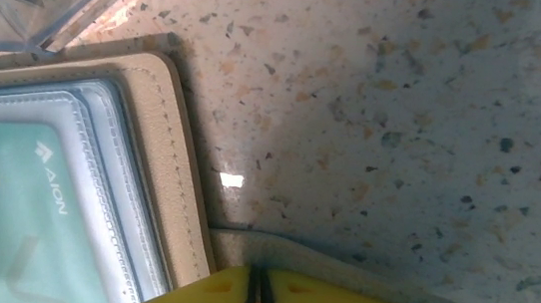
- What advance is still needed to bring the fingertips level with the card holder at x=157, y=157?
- 0.5 centimeters
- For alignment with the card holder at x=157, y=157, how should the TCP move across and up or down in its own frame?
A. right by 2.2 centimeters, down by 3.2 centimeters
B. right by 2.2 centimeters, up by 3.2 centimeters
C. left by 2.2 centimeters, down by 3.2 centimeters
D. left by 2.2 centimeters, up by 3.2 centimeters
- D. left by 2.2 centimeters, up by 3.2 centimeters
